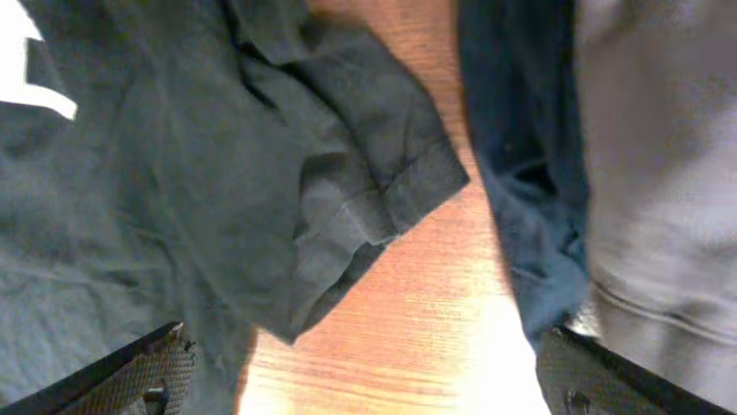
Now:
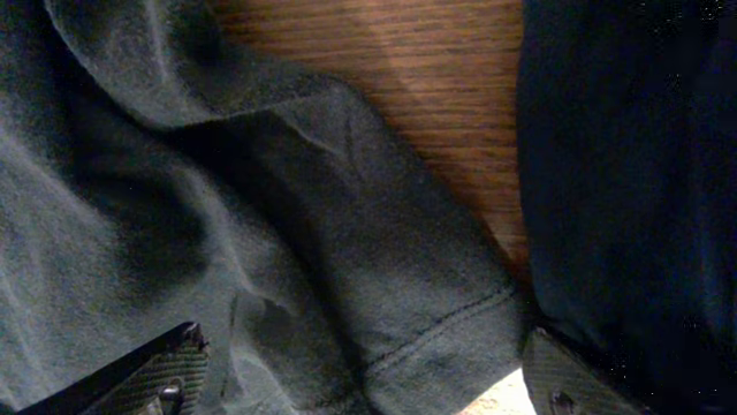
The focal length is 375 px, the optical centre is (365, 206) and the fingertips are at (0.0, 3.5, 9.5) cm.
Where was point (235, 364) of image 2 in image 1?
[304, 205]
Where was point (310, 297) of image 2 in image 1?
[353, 145]
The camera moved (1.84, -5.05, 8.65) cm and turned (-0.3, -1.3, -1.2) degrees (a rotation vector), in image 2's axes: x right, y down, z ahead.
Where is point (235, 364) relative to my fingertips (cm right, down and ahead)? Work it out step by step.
Match in image 1: (304, 205)
Lens distortion: small
Without the rotation = (304, 205) rotated by (0.3, 1.3, 1.2) degrees = (313, 202)
Disparity in y = 202 - 364 = -162 px
Pixels from centre = 202 - 206 = -4 px
Depth = (focal length * move down - pixels from centre * move ahead) / disparity = (375 * (-5.05) - (-4) * 8.65) / (-162) = (-1893.75 - (-34.6)) / (-162) = -1859.15 / (-162) = 11.5 cm
Right of the camera = (x - centre x) * depth / focal length = (235 - 365) * 11.5 / 375 = -4.0 cm
Down from the camera = (y - centre y) * depth / focal length = (364 - 206) * 11.5 / 375 = 4.8 cm
Offset = (right, down, depth) - fingertips = (-4.0, 4.8, 11.5) - (0.0, 3.5, 9.5) = (-4.0, 1.3, 2.0) cm
Between the fingers? no
